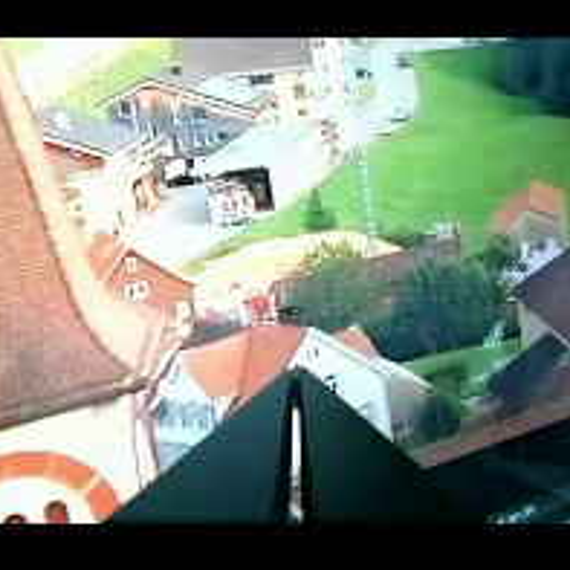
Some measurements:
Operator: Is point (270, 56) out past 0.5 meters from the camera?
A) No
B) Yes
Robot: A) No
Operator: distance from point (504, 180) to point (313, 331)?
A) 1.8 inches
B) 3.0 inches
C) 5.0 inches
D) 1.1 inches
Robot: C) 5.0 inches
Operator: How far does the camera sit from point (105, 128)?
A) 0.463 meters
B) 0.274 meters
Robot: B) 0.274 meters
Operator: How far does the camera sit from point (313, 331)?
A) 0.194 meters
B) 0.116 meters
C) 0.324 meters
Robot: C) 0.324 meters
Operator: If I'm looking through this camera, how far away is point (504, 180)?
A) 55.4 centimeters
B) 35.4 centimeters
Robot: B) 35.4 centimeters
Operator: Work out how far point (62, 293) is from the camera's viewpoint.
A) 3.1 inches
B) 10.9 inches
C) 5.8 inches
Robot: B) 10.9 inches
